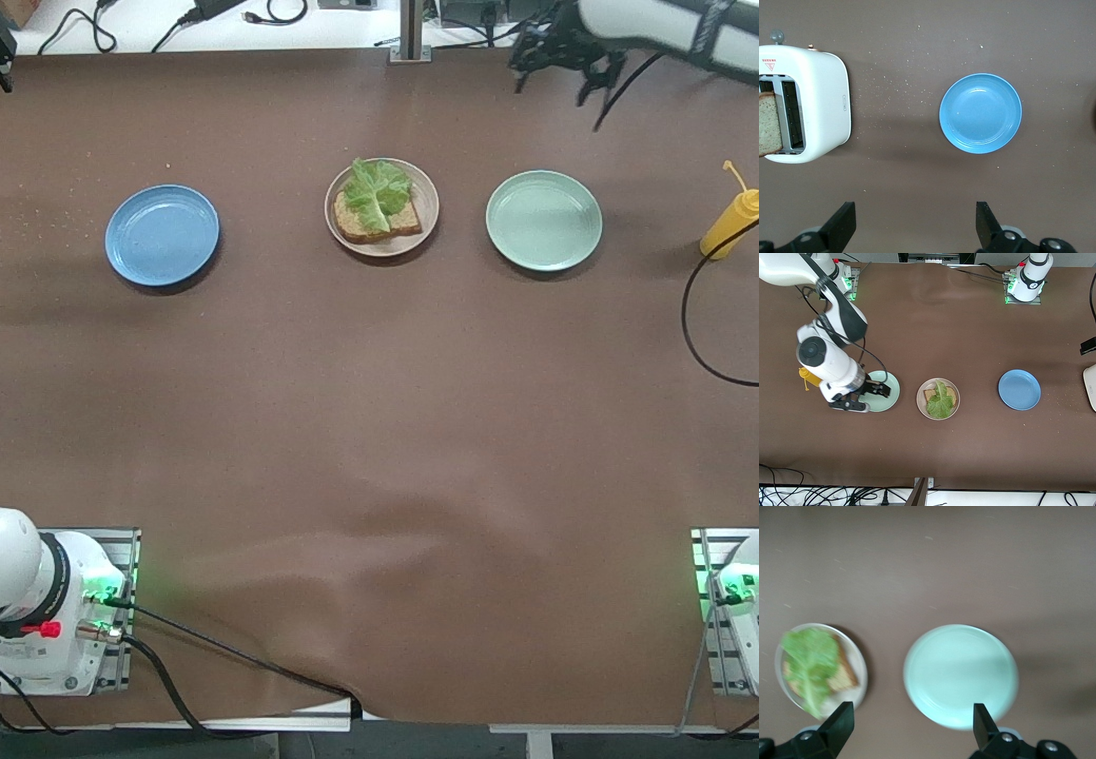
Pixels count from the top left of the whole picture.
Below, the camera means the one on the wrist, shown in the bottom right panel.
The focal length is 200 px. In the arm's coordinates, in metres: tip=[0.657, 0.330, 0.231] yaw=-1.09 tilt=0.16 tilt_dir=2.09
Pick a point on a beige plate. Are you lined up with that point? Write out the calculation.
Beige plate: at (856, 664)
Going straight down, the gripper lands at: (941, 650)
Error right in the picture ≈ -0.174 m
Error up in the picture ≈ -0.032 m
Picture right, in the arm's axes = (cos(yaw), sin(yaw)) = (cos(-1.09), sin(-1.09)) = (0.462, -0.887)
Picture up, in the arm's axes = (-sin(yaw), cos(yaw)) = (0.887, 0.462)
Move = error right · picture right + error up · picture up = -0.174 · (0.462, -0.887) + (-0.032) · (0.887, 0.462) = (-0.109, 0.140) m
Goal = tip + move = (0.657, 0.330) + (-0.109, 0.140) = (0.548, 0.470) m
Length of the move = √((-0.109)² + 0.140²) = 0.177 m
Lined up (within 0.02 m)? 0.177 ≥ 0.02, so no
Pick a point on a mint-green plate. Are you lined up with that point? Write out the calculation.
Mint-green plate: at (962, 674)
Going straight down, the gripper lands at: (941, 650)
Error right in the picture ≈ 0.040 m
Error up in the picture ≈ -0.049 m
Picture right, in the arm's axes = (cos(yaw), sin(yaw)) = (cos(-1.09), sin(-1.09)) = (0.462, -0.887)
Picture up, in the arm's axes = (-sin(yaw), cos(yaw)) = (0.887, 0.462)
Move = error right · picture right + error up · picture up = 0.040 · (0.462, -0.887) + (-0.049) · (0.887, 0.462) = (-0.025, -0.058) m
Goal = tip + move = (0.657, 0.330) + (-0.025, -0.058) = (0.632, 0.272) m
Length of the move = √((-0.025)² + (-0.058)²) = 0.063 m
Lined up (within 0.02 m)? 0.063 ≥ 0.02, so no
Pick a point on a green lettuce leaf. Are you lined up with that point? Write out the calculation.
Green lettuce leaf: at (809, 659)
Going straight down, the gripper lands at: (941, 650)
Error right in the picture ≈ -0.257 m
Error up in the picture ≈ -0.016 m
Picture right, in the arm's axes = (cos(yaw), sin(yaw)) = (cos(-1.09), sin(-1.09)) = (0.462, -0.887)
Picture up, in the arm's axes = (-sin(yaw), cos(yaw)) = (0.887, 0.462)
Move = error right · picture right + error up · picture up = -0.257 · (0.462, -0.887) + (-0.016) · (0.887, 0.462) = (-0.133, 0.221) m
Goal = tip + move = (0.657, 0.330) + (-0.133, 0.221) = (0.524, 0.551) m
Length of the move = √((-0.133)² + 0.221²) = 0.258 m
Lined up (within 0.02 m)? 0.258 ≥ 0.02, so no
